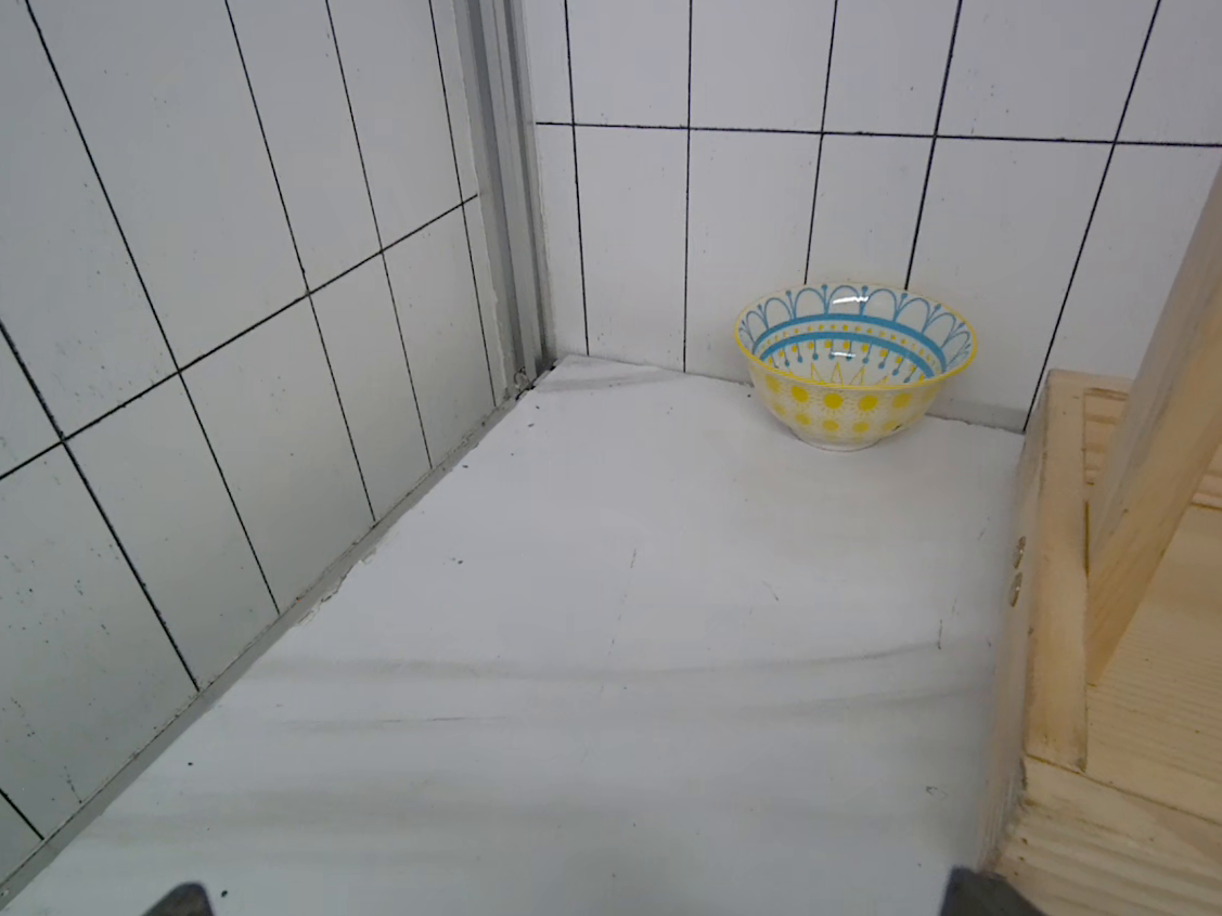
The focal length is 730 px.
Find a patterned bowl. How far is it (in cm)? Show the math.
Location: (852, 352)
Endpoints: (855, 285), (855, 449)
Apparent span = 449 - 285 = 164 px
Real span ≈ 9.1 cm
Distance = focal length × real span / apparent span = 730 × 9.1 / 164 = 40.5 cm
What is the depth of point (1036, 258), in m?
0.351
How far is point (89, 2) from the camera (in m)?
0.272
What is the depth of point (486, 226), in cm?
47.9
